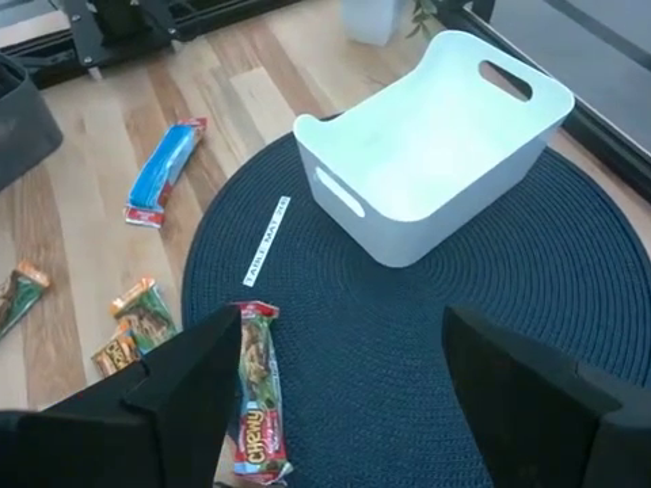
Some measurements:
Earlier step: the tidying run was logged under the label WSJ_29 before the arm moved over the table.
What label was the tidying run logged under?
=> WSJ_29
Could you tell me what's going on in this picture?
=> Two dark gripper fingers reach over a round dark blue mat with a white bin on it, with several wrapped snack bars scattered on and around the mat on a wooden surface.
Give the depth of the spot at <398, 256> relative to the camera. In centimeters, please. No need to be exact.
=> 35 cm
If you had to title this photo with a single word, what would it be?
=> Snacks
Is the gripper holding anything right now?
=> No, its fingers are open and nothing is gripped between them, though a wrapped bar lies right beside the left one.
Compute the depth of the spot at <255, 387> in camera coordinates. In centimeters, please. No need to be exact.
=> 30 cm
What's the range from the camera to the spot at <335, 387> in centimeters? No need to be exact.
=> 32 cm
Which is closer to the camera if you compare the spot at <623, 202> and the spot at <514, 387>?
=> the spot at <514, 387>
